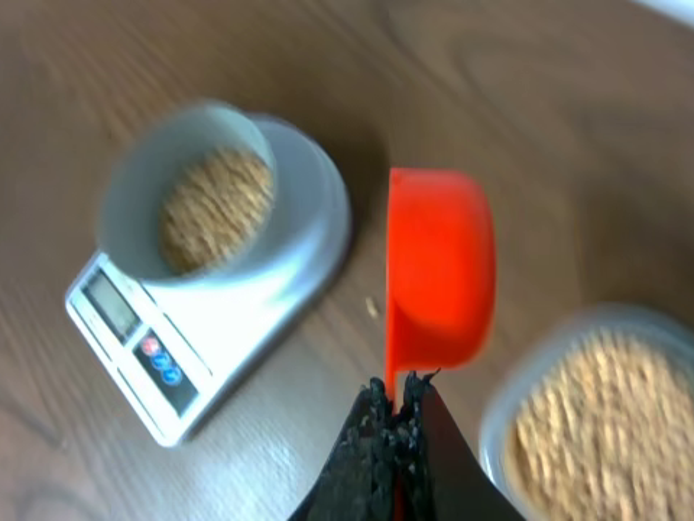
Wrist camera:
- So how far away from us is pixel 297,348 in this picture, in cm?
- 32.9 cm
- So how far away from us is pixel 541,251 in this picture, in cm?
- 29.7 cm
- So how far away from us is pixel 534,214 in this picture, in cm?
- 30.5 cm
